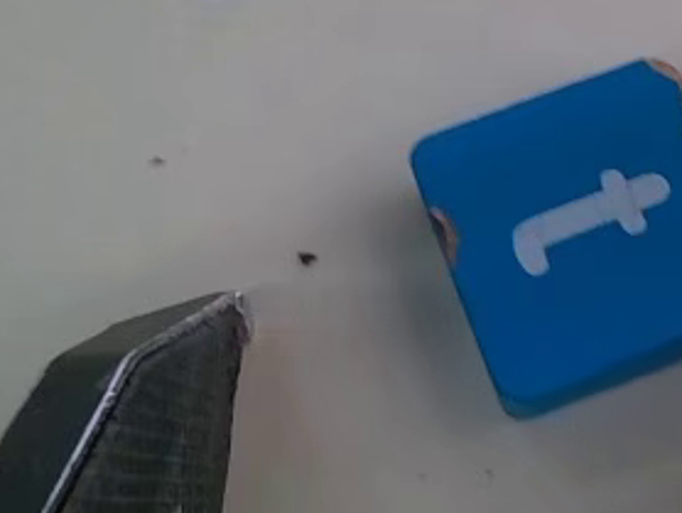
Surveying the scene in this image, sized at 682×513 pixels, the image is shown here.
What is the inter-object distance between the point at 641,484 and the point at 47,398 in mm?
58

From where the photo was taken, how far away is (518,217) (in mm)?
98

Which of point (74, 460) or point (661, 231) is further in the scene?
point (661, 231)

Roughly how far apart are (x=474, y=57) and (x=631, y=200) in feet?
0.111

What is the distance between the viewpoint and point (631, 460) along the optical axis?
9.8 centimetres

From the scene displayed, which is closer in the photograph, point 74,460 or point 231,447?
point 74,460

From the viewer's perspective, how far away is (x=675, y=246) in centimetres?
9.4

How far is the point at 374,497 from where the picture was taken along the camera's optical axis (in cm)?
10.1

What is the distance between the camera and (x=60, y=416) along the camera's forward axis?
0.239 feet

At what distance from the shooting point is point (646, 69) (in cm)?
9.8

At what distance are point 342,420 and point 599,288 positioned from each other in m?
0.031

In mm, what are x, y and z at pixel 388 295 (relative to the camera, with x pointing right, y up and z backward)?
(6, -4, -111)

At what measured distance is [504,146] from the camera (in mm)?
100

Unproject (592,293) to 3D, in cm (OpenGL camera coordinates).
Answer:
(2.5, -0.4, -9.4)

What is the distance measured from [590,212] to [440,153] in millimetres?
17

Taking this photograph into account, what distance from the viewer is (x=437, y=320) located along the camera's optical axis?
0.108 m

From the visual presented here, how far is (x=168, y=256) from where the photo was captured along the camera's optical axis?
0.117 m

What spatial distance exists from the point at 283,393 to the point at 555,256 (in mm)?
33

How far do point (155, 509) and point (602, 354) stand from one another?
0.141ft

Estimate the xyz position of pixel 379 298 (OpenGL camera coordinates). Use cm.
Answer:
(0.5, -0.5, -11.1)
